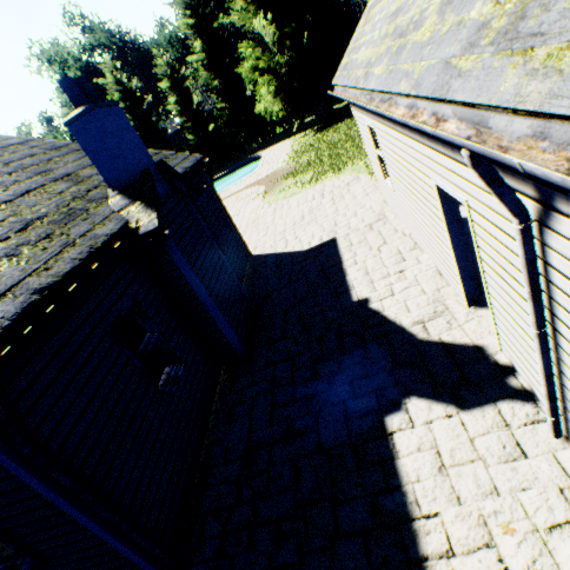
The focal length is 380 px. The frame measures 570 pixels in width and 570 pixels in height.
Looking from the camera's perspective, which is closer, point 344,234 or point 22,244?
point 22,244

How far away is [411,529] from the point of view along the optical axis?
3.68m

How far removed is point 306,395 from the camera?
6069mm

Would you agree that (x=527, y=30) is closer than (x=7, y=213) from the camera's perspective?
Yes

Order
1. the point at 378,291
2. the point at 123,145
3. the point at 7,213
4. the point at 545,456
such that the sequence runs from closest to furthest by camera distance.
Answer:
the point at 545,456, the point at 7,213, the point at 123,145, the point at 378,291

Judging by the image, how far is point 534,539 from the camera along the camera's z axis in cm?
318

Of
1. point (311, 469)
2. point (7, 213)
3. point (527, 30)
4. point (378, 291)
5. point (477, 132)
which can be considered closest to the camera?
point (527, 30)

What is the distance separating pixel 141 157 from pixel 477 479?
7175 millimetres

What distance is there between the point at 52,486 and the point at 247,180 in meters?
25.5

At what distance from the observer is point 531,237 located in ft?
9.36

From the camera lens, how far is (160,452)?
5.14 metres

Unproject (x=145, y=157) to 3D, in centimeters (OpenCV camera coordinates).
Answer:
(-260, -235, 725)

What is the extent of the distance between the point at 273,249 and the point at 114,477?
936 cm

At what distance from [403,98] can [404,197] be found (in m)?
3.78

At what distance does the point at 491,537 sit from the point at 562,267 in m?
2.55

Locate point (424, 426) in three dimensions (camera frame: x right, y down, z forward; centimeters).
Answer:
(176, 180, 462)

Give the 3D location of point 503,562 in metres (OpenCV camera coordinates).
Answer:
(1.93, 2.45, 3.13)

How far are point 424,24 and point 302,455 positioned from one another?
5416mm

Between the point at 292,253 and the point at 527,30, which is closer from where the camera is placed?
the point at 527,30

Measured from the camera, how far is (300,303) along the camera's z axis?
8.79m

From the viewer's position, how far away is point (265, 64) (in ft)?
100

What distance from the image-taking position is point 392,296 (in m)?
7.36

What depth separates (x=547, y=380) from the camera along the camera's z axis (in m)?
3.48
